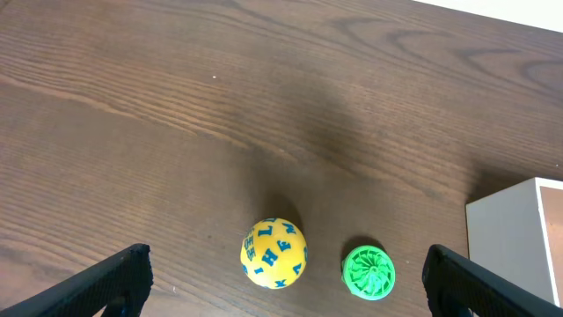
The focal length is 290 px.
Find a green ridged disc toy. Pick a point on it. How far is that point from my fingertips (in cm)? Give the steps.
Where the fingertips would meet: at (280, 260), depth ~ 9.5 cm
Green ridged disc toy: at (368, 270), depth ~ 28.6 cm
Forward = object depth - fingertip depth = 28.6 - 9.5 = 19.1 cm
Right of the fingertips ~ 8.6 cm
Down from the fingertips ~ 7.8 cm
Distance = sqrt(forward**2 + right**2 + down**2) = sqrt(19.1**2 + 8.6**2 + 7.8**2) = 22.4 cm
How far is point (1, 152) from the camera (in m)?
0.347
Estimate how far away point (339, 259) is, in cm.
31.5
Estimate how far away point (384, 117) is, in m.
0.390
